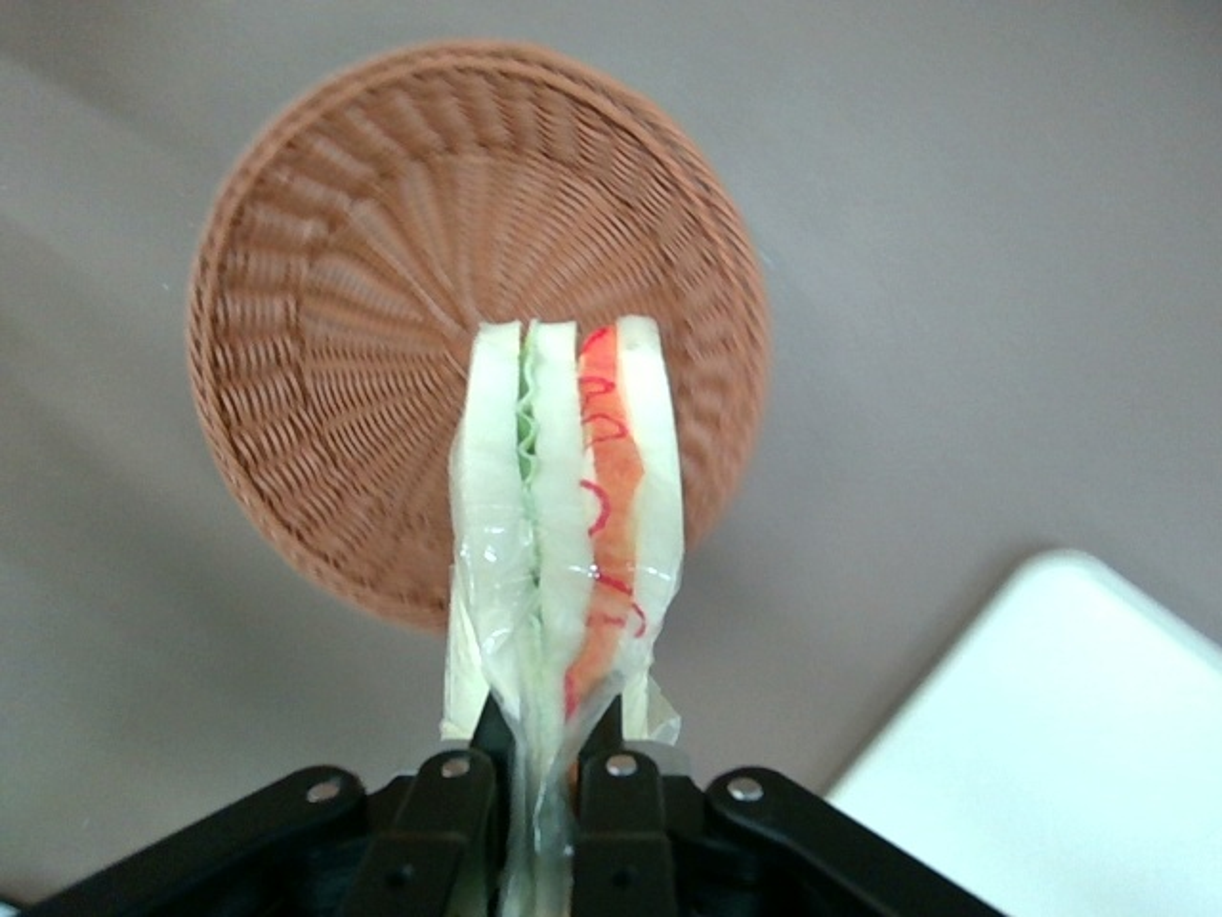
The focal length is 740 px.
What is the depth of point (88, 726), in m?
0.473
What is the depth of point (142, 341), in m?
0.429
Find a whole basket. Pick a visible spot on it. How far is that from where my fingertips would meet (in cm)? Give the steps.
Where the fingertips would meet: at (561, 705), depth ≈ 16.3 cm
Whole basket: at (447, 190), depth ≈ 39.5 cm
Ahead = object depth - fingertip depth = 39.5 - 16.3 = 23.2 cm
Right of the fingertips ≈ -7.8 cm
Down from the fingertips ≈ -20.1 cm
Distance = √(ahead² + right² + down²) = √(23.2² + (-7.8)² + (-20.1)²) = 31.7 cm
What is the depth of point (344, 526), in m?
0.410
